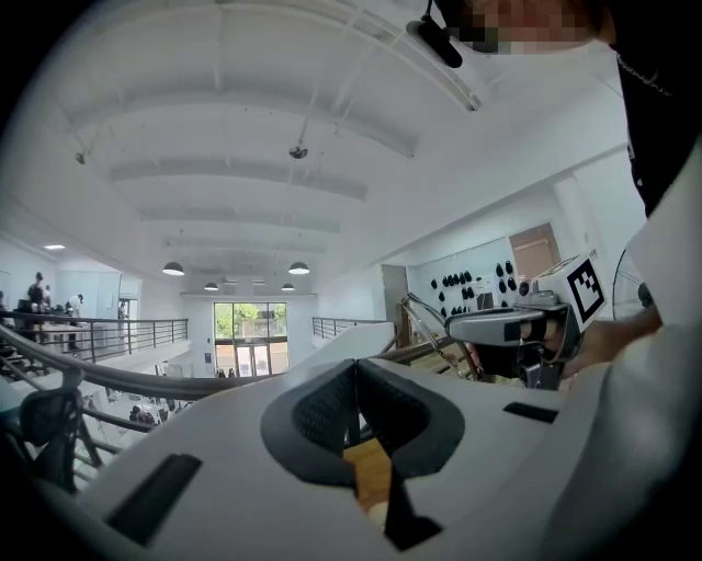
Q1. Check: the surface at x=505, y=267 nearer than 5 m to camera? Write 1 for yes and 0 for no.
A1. 1

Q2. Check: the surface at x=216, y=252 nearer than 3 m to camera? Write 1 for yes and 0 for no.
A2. 0

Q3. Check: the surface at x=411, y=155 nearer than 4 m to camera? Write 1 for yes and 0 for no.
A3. 1

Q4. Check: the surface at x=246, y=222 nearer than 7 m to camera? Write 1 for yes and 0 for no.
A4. 1

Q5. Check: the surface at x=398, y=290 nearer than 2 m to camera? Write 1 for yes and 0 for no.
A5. 0

